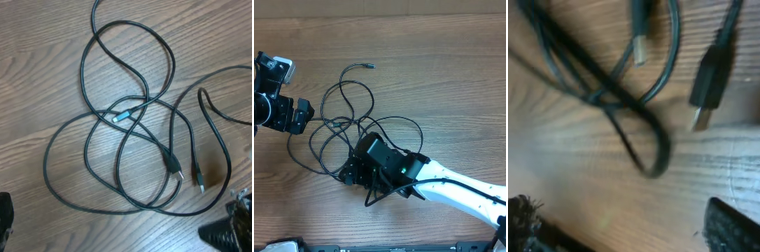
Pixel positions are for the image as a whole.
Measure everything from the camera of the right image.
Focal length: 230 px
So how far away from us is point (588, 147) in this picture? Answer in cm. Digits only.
20.3
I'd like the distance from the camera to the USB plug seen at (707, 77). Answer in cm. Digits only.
10.4
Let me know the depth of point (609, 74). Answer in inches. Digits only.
6.3
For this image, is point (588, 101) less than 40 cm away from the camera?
Yep.
